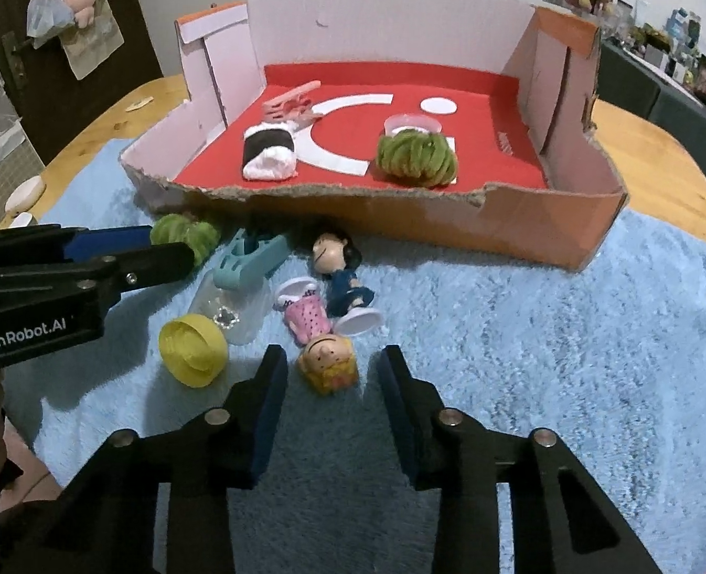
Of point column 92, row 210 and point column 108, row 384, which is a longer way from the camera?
The more distant is point column 92, row 210.
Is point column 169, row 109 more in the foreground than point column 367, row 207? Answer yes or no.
no
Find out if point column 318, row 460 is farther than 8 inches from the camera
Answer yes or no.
no
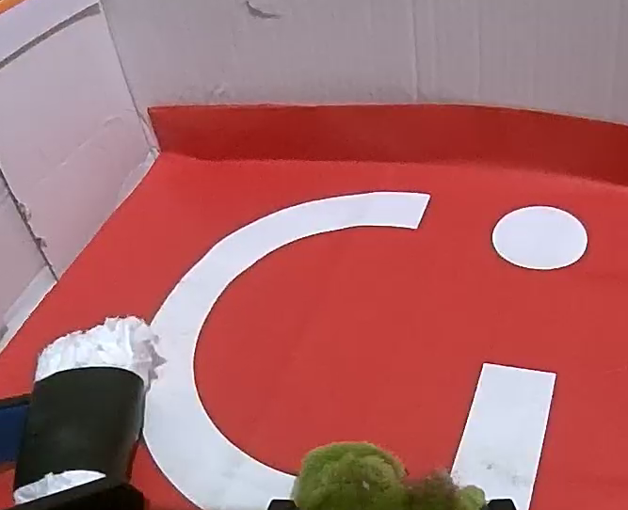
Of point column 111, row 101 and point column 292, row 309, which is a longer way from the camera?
The more distant is point column 111, row 101.
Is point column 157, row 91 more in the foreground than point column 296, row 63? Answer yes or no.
no
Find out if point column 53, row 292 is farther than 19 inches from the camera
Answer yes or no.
no
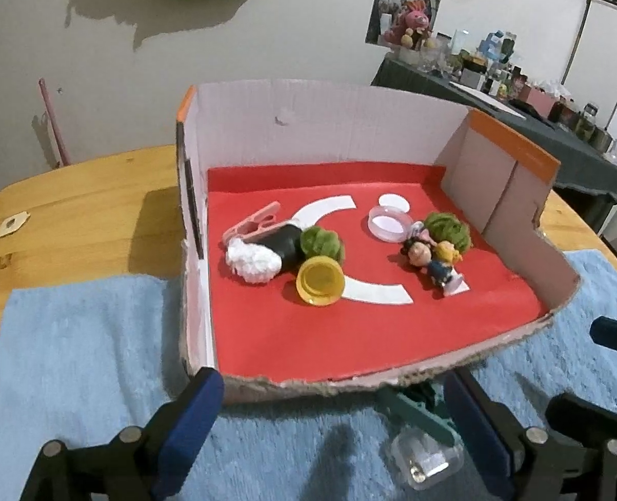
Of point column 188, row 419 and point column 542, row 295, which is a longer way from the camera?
The more distant is point column 542, row 295.
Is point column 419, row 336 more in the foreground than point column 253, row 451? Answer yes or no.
no
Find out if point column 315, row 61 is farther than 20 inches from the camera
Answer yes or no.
yes
